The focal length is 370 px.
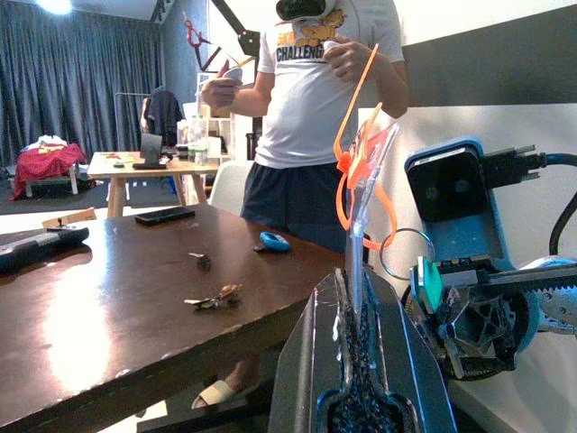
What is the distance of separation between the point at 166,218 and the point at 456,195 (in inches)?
37.76

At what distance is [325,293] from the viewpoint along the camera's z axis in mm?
92

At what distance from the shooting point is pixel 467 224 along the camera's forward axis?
209mm

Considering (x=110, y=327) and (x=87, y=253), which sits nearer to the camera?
(x=110, y=327)

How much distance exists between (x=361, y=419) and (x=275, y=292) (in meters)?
0.559

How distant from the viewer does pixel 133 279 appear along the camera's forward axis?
0.678 m

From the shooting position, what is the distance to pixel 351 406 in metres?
0.067

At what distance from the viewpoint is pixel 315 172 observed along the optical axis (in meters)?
1.007

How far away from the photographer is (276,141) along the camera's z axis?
3.331 feet

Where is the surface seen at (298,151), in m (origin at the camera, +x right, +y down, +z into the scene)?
(0.010, -0.175, 1.000)

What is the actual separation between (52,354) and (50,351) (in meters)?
0.012

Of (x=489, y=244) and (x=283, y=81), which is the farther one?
(x=283, y=81)

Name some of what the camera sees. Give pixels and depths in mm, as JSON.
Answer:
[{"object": "white T-shirt", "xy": [320, 81], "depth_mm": 962}]

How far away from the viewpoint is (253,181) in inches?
42.22

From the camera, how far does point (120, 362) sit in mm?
438

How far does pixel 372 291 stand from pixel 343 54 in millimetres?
860

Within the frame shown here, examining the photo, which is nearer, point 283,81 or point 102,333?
point 102,333

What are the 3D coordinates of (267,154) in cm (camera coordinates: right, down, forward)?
(-7.9, -17.1, 103.6)
